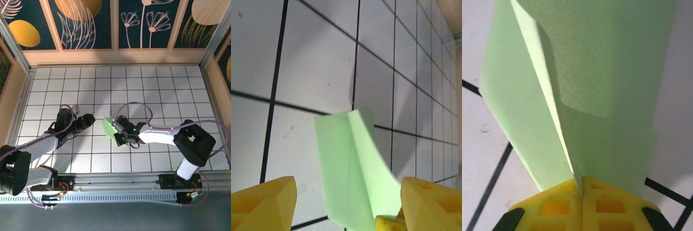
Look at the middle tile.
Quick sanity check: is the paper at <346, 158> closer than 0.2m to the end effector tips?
Yes.
